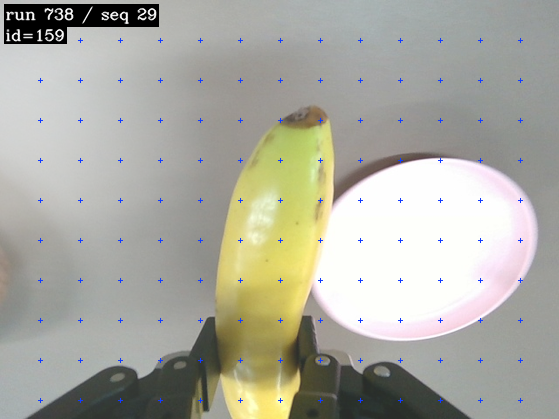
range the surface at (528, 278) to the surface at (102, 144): 42.8 centimetres
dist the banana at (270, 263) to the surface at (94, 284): 31.7 centimetres
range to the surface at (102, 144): 28.8 centimetres
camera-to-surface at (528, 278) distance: 34.2 centimetres
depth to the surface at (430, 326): 34.5 centimetres
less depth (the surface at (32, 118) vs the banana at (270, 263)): The banana at (270, 263)
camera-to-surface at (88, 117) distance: 27.7 centimetres
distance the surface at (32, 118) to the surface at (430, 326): 41.5 centimetres
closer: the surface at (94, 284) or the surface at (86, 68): The surface at (86, 68)
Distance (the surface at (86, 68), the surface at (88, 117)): 3.8 centimetres
